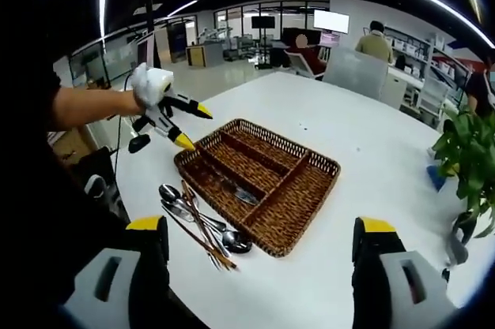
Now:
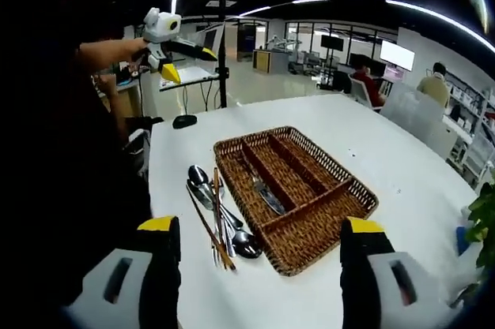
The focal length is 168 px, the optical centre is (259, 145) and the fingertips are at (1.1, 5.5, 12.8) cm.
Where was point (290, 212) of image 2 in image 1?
[262, 200]
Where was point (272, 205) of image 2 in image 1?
[244, 198]
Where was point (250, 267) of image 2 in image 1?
[247, 260]
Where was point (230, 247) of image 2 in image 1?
[223, 249]
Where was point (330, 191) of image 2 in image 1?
[292, 169]
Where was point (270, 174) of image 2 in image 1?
[232, 171]
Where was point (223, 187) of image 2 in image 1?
[195, 196]
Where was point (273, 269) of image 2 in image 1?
[267, 255]
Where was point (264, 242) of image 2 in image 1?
[250, 234]
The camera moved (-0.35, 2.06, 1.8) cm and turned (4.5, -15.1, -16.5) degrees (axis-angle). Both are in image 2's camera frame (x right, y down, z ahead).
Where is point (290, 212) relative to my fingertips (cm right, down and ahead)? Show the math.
In image 1: (262, 200)
Lens distortion: too large to triangulate
Depth by eye ≈ 27.0 cm
Right of the camera ≈ 5.5 cm
Down from the camera ≈ 11.7 cm
From the fingertips = (right, down, depth) - fingertips = (5.5, 11.7, 27.0) - (1.1, 5.5, 12.8) = (4.4, 6.2, 14.2) cm
Between the fingers? no
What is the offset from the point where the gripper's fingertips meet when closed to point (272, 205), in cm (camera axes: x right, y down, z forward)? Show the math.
In image 1: (244, 198)
Lens distortion: small
With the camera's turn undone = (244, 198) rotated by (-4.5, 15.1, 16.5) degrees = (271, 212)
Shift in y = 212 - 205 = 7 px, too small to triangulate
Depth by eye ≈ 32.9 cm
Right of the camera ≈ 2.7 cm
Down from the camera ≈ 12.4 cm
From the fingertips = (right, down, depth) - fingertips = (2.7, 12.4, 32.9) - (1.1, 5.5, 12.8) = (1.6, 6.9, 20.1) cm
Between the fingers? no
